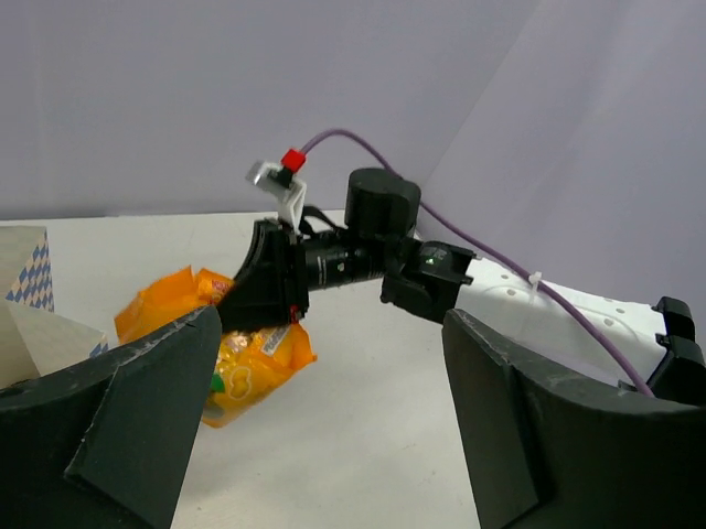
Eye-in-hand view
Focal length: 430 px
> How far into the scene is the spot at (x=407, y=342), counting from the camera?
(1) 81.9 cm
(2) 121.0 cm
1
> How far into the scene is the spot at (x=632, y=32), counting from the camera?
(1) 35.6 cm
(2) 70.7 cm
2
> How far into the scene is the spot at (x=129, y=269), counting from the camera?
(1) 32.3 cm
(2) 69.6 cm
2
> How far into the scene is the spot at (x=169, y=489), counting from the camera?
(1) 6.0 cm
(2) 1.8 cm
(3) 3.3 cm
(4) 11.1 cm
4
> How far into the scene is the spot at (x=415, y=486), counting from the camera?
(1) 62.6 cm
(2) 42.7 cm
1
